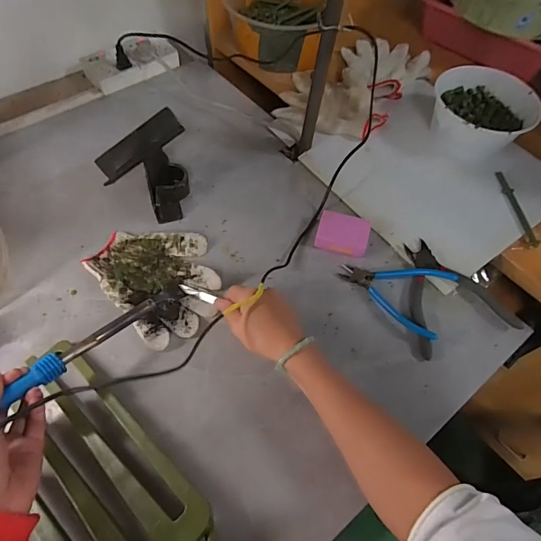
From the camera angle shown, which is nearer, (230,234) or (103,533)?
(103,533)

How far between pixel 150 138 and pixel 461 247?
48.0 centimetres

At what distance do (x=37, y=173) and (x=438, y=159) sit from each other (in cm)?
67.0

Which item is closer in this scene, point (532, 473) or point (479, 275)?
point (479, 275)

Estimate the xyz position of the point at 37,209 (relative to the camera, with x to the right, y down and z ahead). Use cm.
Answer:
(-36.8, -9.6, 59.4)

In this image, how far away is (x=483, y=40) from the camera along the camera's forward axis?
2.595ft

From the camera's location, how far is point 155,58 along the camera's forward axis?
75.9cm

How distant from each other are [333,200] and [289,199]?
7.1 centimetres

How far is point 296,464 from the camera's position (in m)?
0.400

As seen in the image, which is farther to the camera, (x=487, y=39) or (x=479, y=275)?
(x=487, y=39)

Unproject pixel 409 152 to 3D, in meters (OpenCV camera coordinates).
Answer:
(0.238, -0.200, 0.653)

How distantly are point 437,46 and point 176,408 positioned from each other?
2.986 ft

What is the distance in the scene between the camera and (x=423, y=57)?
0.757 meters

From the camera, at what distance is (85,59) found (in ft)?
2.496

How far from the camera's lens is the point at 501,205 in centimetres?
60.9

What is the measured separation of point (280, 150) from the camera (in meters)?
0.678

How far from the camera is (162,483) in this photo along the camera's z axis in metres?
0.355

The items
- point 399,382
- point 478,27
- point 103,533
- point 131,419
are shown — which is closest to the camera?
point 103,533

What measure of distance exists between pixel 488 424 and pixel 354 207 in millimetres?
609

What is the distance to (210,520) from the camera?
33.7cm

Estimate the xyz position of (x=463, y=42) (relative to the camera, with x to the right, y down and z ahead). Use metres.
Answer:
(0.407, -0.479, 0.816)

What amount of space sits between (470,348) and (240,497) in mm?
336

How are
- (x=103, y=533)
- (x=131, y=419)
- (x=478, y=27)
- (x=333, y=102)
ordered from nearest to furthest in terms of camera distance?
(x=103, y=533) → (x=131, y=419) → (x=333, y=102) → (x=478, y=27)
